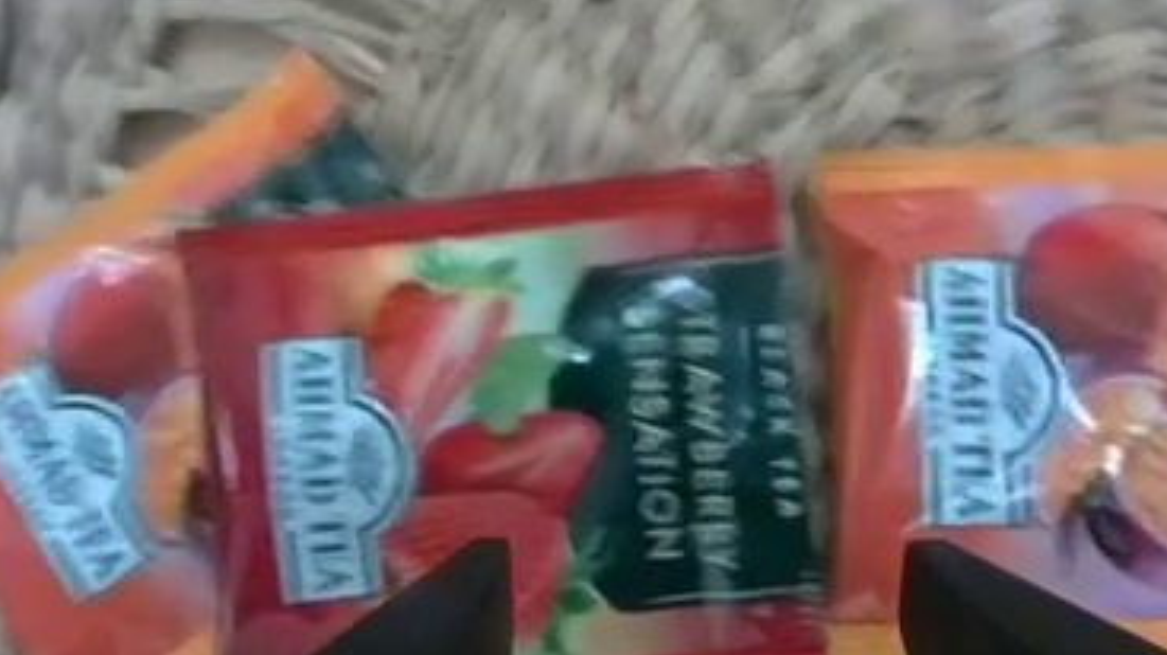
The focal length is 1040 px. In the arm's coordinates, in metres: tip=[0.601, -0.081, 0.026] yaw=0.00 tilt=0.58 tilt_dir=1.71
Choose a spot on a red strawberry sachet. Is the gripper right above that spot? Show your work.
Red strawberry sachet: at (516, 468)
Where the gripper would land: (719, 582)
Error right in the image: about -0.024 m
Error up in the image: about 0.014 m
Image right, in the arm's axes = (cos(yaw), sin(yaw)) = (cos(0.00), sin(0.00)) = (1.000, 0.000)
Image up, in the arm's axes = (-sin(yaw), cos(yaw)) = (0.000, 1.000)
Move = error right * image right + error up * image up = -0.024 * (1.000, 0.000) + 0.014 * (0.000, 1.000) = (-0.024, 0.014) m
Target = tip + move = (0.601, -0.081) + (-0.024, 0.014) = (0.577, -0.067) m
Distance to move = sqrt((-0.024)^2 + 0.014^2) = 0.028 m
Lined up (within 0.02 m)? 0.028 >= 0.02, so no
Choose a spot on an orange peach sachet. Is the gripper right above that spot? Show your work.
Orange peach sachet: at (1165, 392)
Where the gripper would land: (719, 582)
Error right in the image: about 0.054 m
Error up in the image: about 0.022 m
Image right, in the arm's axes = (cos(yaw), sin(yaw)) = (cos(0.00), sin(0.00)) = (1.000, 0.000)
Image up, in the arm's axes = (-sin(yaw), cos(yaw)) = (0.000, 1.000)
Move = error right * image right + error up * image up = 0.054 * (1.000, 0.000) + 0.022 * (0.000, 1.000) = (0.054, 0.022) m
Target = tip + move = (0.601, -0.081) + (0.054, 0.022) = (0.655, -0.059) m
Distance to move = sqrt(0.054^2 + 0.022^2) = 0.058 m
Lined up (within 0.02 m)? 0.058 >= 0.02, so no
